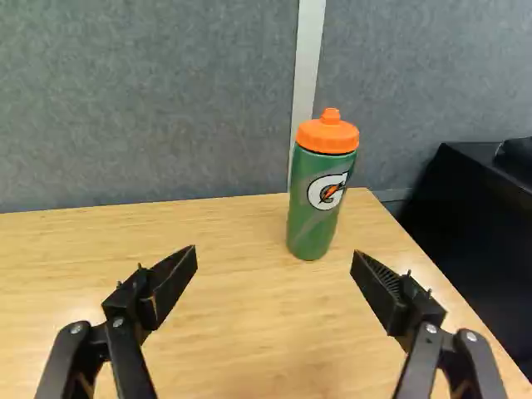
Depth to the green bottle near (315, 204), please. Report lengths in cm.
24.6 cm
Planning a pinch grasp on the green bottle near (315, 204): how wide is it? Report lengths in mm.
67 mm
